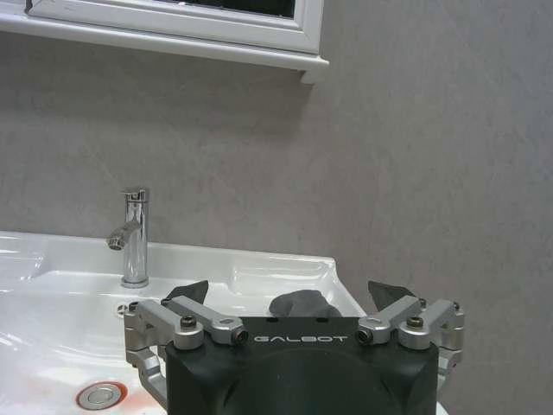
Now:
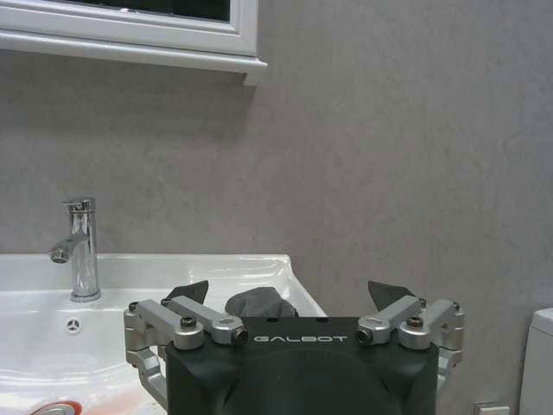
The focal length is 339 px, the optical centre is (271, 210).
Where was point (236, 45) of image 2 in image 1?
[298, 42]
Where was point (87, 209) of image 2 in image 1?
[142, 199]
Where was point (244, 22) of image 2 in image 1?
[309, 18]
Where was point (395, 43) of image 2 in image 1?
[463, 43]
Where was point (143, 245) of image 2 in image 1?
[190, 237]
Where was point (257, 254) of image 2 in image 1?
[301, 255]
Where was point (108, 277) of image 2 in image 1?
[156, 266]
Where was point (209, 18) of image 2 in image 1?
[272, 14]
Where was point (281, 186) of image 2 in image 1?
[331, 187]
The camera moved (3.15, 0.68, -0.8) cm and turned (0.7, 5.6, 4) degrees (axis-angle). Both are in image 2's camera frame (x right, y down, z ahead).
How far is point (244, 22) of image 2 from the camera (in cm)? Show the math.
In image 1: (309, 18)
Lens distortion: small
With the camera's turn undone = (309, 18) rotated by (-0.7, -5.6, -4) degrees = (262, 23)
Disparity in x = 262 - 244 = 18 px
Pixels from centre = 262 - 271 = -9 px
Depth = (focal length · move right - pixels from centre · move ahead) / disparity = (339 · 3.15 - (-9) · (-0.8)) / 18 = (1067.85 - 7.2) / 18 = 1060.65 / 18 = 58.9 cm
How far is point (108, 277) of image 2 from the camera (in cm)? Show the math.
In image 1: (156, 266)
Lens distortion: small
With the camera's turn undone = (156, 266) rotated by (-0.7, -5.6, -4) degrees = (122, 282)
Disparity in x = 122 - 108 = 14 px
Pixels from centre = 122 - 271 = -149 px
Depth = (focal length · move right - pixels from centre · move ahead) / disparity = (339 · 3.15 - (-149) · (-0.8)) / 14 = (1067.85 - 119.2) / 14 = 948.65 / 14 = 67.8 cm
